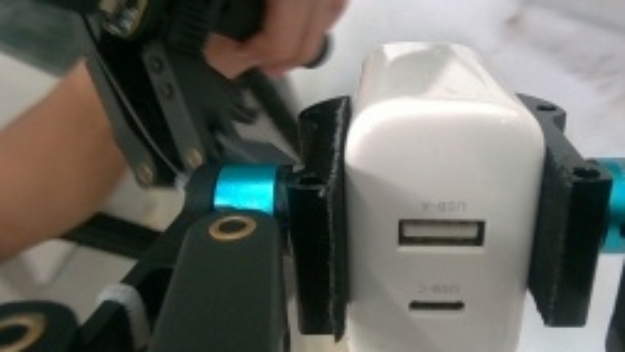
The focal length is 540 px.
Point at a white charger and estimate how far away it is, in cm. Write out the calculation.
Location: (444, 151)
Edge pixels: (348, 211), (535, 211)
Apparent size = 535 − 348 = 187 px
Physical size ≈ 3.2 cm
Distance = focal length × physical size / apparent size = 540 × 3.2 / 187 = 9.2 cm
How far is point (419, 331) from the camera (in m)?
0.097
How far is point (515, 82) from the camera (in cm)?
25.2
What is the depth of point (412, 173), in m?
0.087
